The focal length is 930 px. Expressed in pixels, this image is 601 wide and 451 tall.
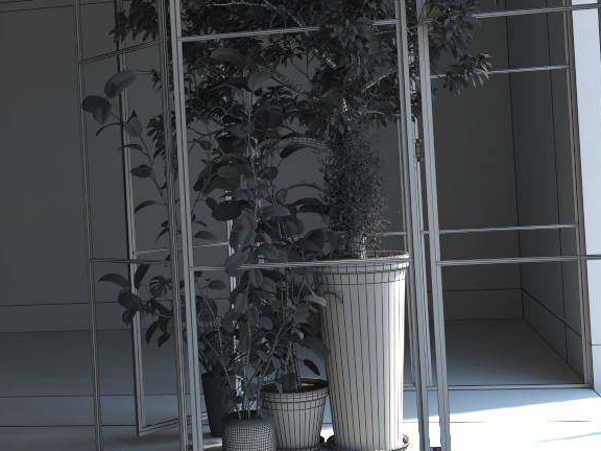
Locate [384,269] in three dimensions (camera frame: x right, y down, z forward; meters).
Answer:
(0.45, 0.24, 5.12)

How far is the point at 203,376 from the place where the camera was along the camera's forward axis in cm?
570

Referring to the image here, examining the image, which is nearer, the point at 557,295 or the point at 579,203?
the point at 579,203

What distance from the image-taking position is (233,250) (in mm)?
6091

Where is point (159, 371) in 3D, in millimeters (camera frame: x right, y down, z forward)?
(-1215, 1248, 7936)

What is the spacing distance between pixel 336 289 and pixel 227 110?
1.22 metres

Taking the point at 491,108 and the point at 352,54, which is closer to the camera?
the point at 352,54

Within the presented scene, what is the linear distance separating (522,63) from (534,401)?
12.7 feet

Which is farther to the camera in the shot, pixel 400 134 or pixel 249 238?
pixel 400 134

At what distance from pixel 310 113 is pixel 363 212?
2.84ft

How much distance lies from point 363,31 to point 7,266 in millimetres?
7542

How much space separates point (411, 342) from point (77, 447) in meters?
2.53

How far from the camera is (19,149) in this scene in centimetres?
1060

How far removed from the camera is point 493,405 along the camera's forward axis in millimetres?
6282

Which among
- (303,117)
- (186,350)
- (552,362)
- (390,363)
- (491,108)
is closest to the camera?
(303,117)

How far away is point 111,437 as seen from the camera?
5.79m

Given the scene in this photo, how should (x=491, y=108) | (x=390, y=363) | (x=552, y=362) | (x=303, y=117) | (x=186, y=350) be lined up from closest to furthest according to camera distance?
(x=303, y=117), (x=390, y=363), (x=552, y=362), (x=186, y=350), (x=491, y=108)

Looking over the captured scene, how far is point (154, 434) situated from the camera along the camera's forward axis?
5831 millimetres

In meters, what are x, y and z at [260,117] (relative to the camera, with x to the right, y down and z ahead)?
(-0.23, -0.62, 5.30)

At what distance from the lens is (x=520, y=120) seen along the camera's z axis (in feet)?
30.9

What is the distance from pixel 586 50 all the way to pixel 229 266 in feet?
11.2

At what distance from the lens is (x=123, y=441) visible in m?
5.71

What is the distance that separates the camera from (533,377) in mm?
7113
